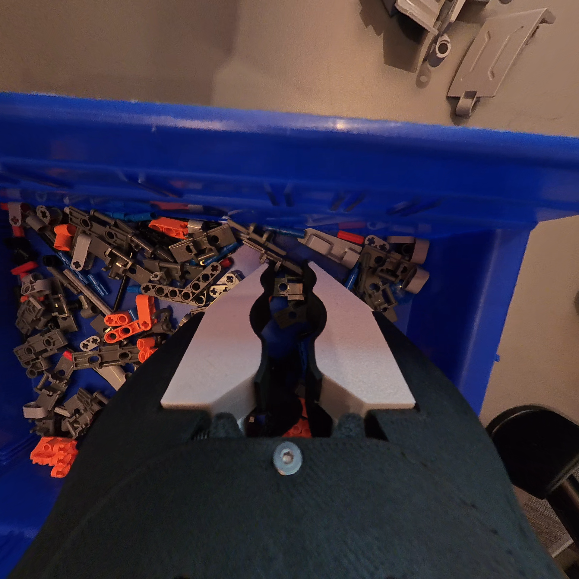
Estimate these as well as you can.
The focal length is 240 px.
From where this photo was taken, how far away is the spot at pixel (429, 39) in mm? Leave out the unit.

130

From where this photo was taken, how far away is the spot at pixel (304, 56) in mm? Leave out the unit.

134

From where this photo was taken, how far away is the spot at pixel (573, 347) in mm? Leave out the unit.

159

